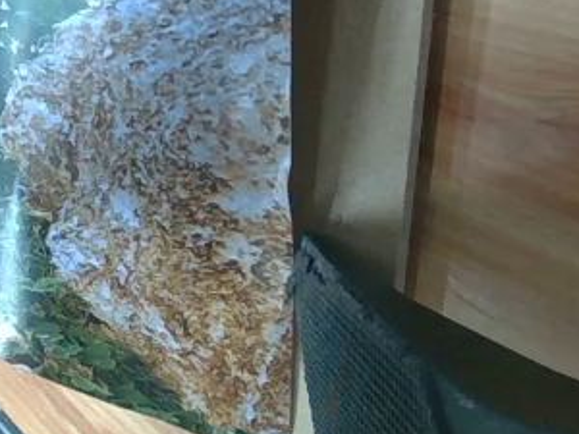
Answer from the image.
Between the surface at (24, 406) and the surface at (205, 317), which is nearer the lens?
the surface at (205, 317)
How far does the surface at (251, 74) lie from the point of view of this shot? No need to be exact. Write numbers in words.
one hundred thirty millimetres
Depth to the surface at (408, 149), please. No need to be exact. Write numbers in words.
one hundred thirty-one millimetres
